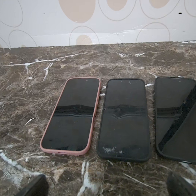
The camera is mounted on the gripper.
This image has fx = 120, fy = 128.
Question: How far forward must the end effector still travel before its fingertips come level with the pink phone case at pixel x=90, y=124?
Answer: around 99 mm

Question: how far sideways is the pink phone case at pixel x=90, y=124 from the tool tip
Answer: left: 25 mm

